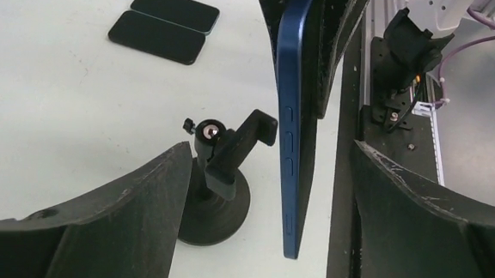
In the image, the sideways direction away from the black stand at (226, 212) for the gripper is right.
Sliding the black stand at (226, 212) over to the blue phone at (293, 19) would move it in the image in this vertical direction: up.
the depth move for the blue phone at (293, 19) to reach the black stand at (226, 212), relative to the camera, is farther
